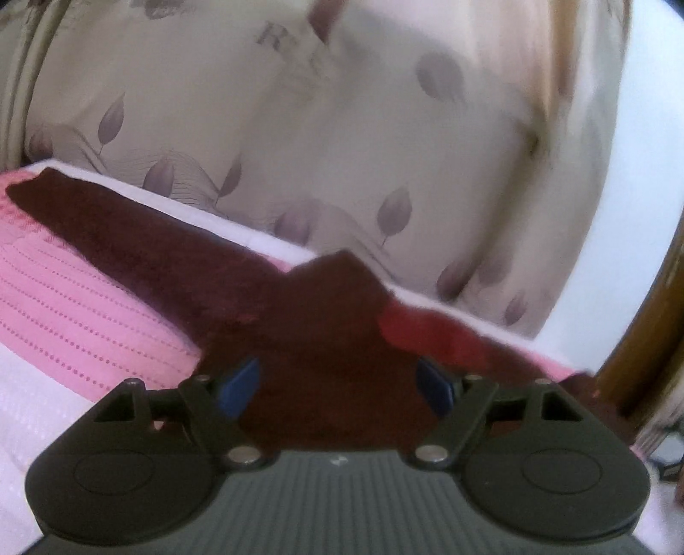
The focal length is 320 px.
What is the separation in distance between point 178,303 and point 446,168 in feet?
1.336

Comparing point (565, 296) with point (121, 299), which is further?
point (565, 296)

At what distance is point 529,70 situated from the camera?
359 mm

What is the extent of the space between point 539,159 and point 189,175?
1.875ft

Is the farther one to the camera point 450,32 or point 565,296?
point 565,296

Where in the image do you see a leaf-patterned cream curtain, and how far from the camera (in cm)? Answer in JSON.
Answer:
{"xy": [299, 128], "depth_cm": 43.1}

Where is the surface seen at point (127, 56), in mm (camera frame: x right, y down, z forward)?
(-364, -393, 340)

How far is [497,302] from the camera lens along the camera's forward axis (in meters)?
0.520

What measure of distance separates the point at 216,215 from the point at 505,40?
53.8cm

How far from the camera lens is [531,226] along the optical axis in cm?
45.4

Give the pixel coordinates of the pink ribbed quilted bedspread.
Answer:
[64, 308]

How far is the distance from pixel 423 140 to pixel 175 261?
1.218 ft

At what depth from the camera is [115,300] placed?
0.208 meters

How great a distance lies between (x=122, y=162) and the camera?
437 millimetres

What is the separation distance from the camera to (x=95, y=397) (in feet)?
0.450

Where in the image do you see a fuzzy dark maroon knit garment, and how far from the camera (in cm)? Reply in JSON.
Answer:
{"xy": [171, 265], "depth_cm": 27.1}

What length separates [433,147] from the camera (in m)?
0.431

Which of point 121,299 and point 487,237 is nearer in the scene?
point 121,299

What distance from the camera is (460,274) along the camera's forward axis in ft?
1.698

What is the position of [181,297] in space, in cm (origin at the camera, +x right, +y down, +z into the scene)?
(-13.3, 0.9, 24.4)
